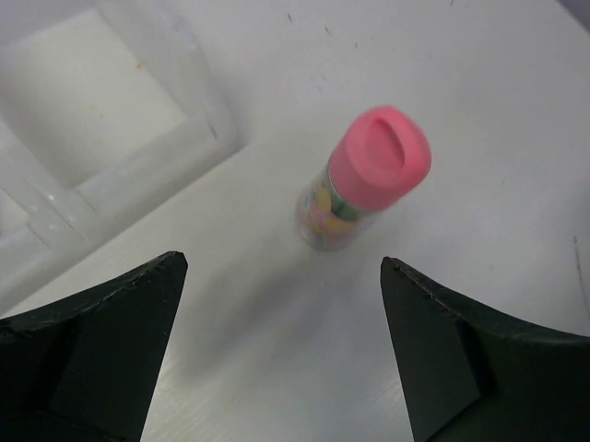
### What's the distance from my viewpoint to the surface at column 115, row 80? Answer in a sentence.
The distance between the lens and the surface at column 115, row 80 is 277 millimetres.

### Estimate depth: the surface at column 109, row 421. Answer in a sentence.
The camera's distance to the surface at column 109, row 421 comes out to 94 millimetres.

### I'm trying to figure out if the surface at column 254, row 14 or the surface at column 58, row 386 is closer to the camera. Which? Answer in a sentence.
In the depth comparison of the surface at column 254, row 14 and the surface at column 58, row 386, the closer one is the surface at column 58, row 386.

### Distance, the surface at column 175, row 209 to the surface at column 115, row 80? Answer in a sentence.
Measured in 3D, the distance from the surface at column 175, row 209 to the surface at column 115, row 80 is 114 millimetres.

